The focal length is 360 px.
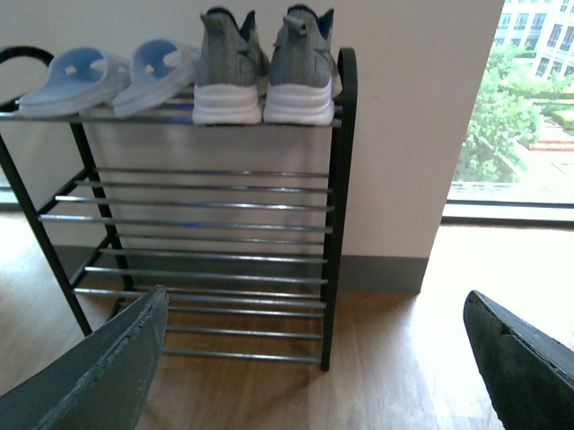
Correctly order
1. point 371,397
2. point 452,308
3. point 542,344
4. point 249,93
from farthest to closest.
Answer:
point 452,308, point 371,397, point 249,93, point 542,344

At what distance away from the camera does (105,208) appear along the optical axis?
2.503 feet

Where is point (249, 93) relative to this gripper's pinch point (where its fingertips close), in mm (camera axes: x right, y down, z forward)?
(-55, -179, 344)

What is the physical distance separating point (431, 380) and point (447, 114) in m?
0.521

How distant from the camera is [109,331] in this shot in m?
0.077

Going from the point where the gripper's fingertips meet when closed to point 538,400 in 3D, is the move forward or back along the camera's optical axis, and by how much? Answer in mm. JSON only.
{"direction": "back", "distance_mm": 27}

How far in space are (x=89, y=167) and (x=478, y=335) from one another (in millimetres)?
755

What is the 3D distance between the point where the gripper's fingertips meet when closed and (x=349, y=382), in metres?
0.698

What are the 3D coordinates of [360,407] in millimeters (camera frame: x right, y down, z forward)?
(138, 356, 672)

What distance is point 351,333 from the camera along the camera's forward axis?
0.818 metres

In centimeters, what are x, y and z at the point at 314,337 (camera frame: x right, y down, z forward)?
(5.9, 25.9, 78.2)

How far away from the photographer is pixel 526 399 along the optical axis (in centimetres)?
7.6

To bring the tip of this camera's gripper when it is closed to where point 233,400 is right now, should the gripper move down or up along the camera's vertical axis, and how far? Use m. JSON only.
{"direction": "down", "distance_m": 0.330}

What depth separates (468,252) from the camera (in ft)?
3.516

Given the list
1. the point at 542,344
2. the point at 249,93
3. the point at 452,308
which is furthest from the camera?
the point at 452,308

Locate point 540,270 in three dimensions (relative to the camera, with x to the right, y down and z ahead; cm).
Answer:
(71.8, 14.4, 100.3)

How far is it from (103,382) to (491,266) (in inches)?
44.58

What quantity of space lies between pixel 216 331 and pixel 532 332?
0.775 m

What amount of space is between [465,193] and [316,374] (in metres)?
0.886

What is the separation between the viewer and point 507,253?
106.3cm

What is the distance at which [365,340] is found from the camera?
801 mm

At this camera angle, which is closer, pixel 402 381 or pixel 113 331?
pixel 113 331

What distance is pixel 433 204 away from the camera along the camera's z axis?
0.762m

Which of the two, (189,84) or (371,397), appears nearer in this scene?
(189,84)

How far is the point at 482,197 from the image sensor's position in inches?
49.88

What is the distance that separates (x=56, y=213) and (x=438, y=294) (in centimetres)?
94.6
